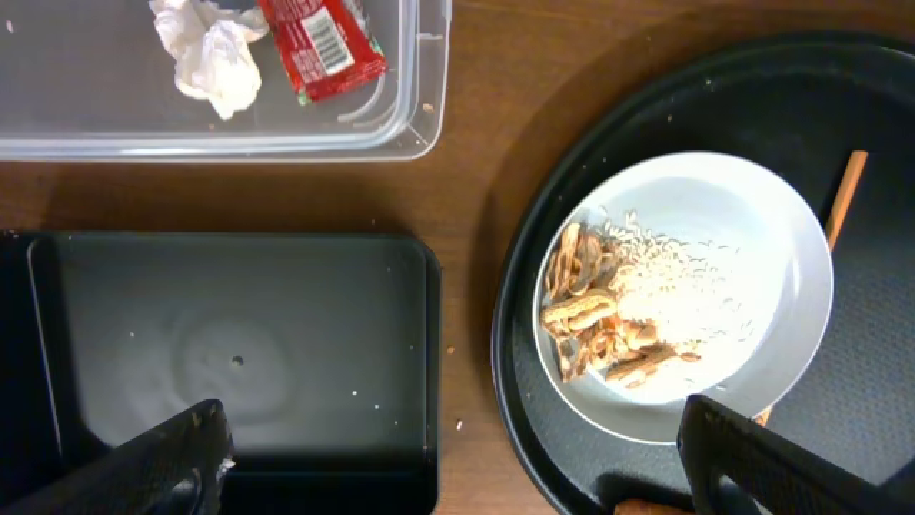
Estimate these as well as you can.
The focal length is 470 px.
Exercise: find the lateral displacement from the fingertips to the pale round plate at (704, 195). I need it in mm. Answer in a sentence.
To line the gripper up with the pale round plate, it needs to move 153mm right.
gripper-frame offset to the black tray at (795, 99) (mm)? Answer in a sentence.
Expressed in the hand's own frame, the displacement to the black tray at (795, 99) is 208mm right, 35mm up and 228mm forward.
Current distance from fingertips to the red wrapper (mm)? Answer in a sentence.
The gap from the gripper tips to the red wrapper is around 223mm.
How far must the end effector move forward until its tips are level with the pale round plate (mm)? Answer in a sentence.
The fingertips would draw even with the pale round plate after a forward move of 206mm.
